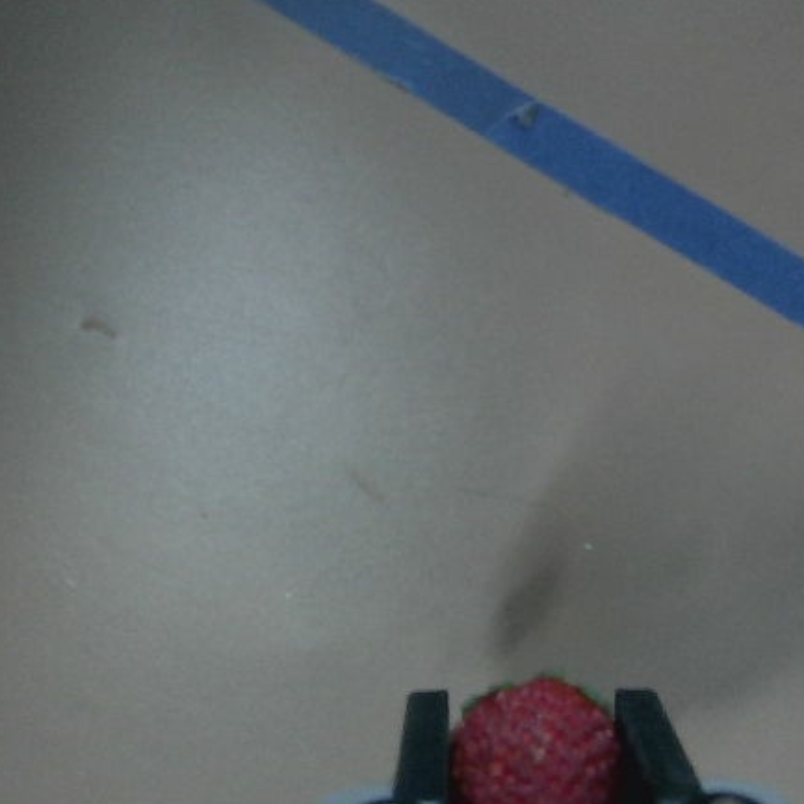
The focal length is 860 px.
<question>What's the z-distance of the strawberry at (x=537, y=784) from the camera? Reply in plain English.</question>
<answer>Looking through the camera, the strawberry at (x=537, y=784) is about 0.134 m away.</answer>
